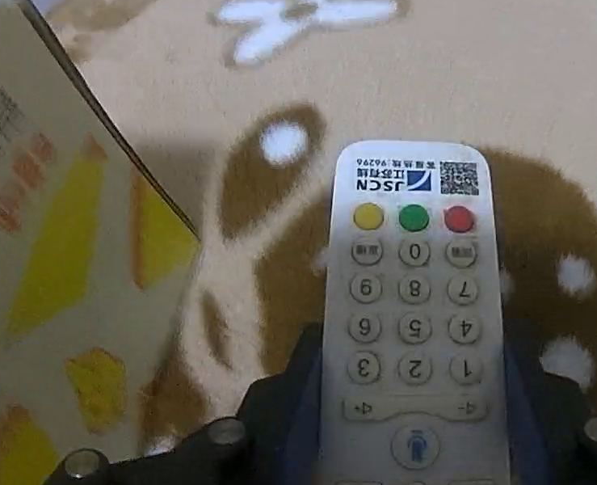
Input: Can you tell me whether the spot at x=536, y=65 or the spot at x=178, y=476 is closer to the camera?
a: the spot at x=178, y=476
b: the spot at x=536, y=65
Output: a: the spot at x=178, y=476
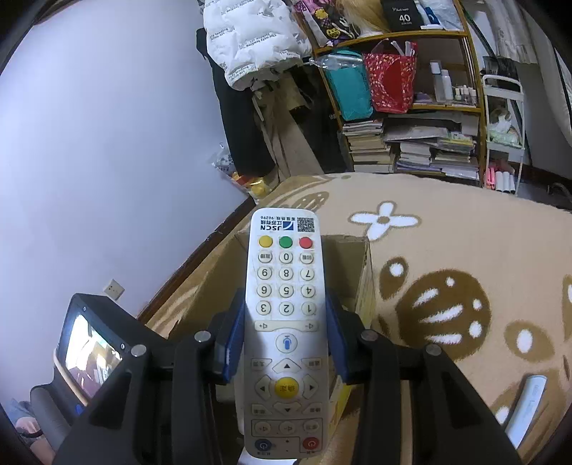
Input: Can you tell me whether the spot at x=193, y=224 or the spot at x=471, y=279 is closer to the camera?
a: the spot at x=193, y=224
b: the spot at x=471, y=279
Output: b: the spot at x=471, y=279
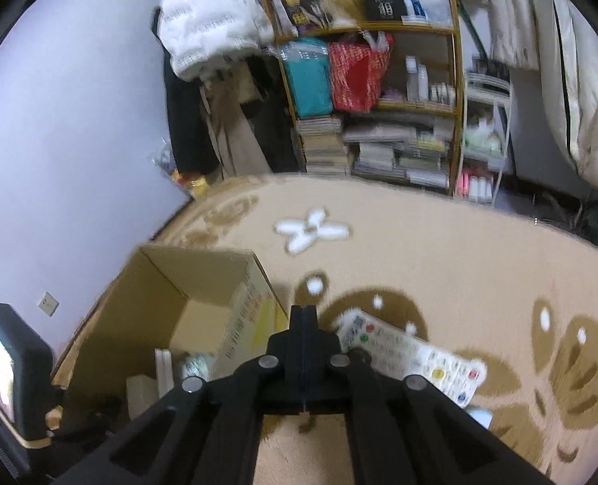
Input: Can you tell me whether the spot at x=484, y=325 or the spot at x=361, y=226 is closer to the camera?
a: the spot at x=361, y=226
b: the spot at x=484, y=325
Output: b: the spot at x=484, y=325
